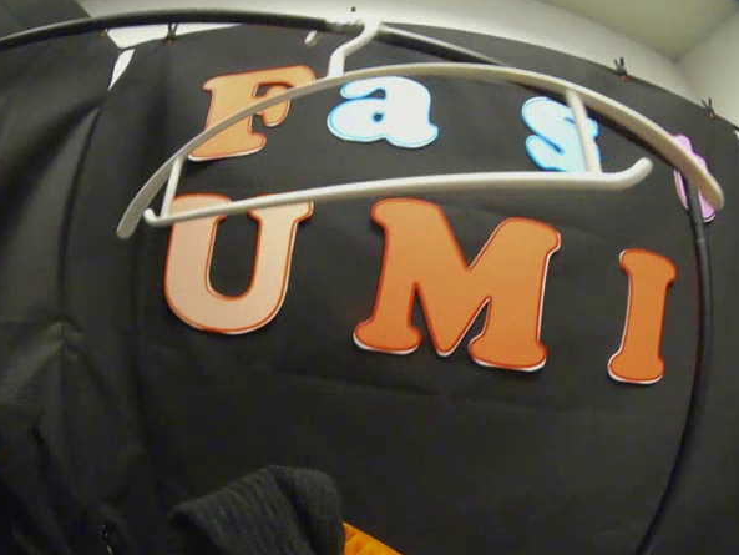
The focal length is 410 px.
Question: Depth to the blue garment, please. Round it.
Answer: I can't spot any blue garment.

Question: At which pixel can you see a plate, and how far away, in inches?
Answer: I don't see any plate in this image.

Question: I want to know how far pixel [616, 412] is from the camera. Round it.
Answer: Estimated at 26 inches.

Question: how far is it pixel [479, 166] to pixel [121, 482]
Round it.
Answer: Somewhere around 45 inches.

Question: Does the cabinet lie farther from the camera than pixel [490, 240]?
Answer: I don't see the cabinet anywhere in the frame.

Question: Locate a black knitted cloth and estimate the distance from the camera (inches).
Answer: [269, 538], 3 inches

